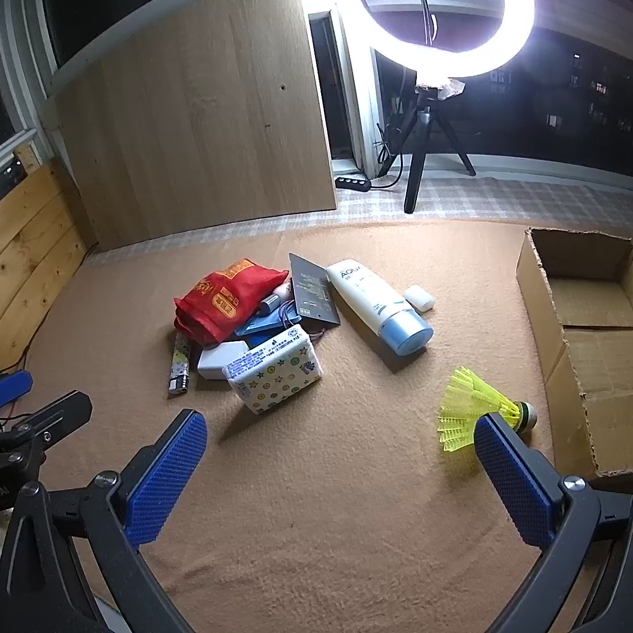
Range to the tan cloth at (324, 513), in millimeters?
211mm.
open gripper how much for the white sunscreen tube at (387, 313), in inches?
1.7in.
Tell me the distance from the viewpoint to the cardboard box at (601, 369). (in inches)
9.2in.
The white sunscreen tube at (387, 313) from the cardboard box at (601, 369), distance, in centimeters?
23.1cm.
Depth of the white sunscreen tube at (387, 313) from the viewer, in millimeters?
288mm.
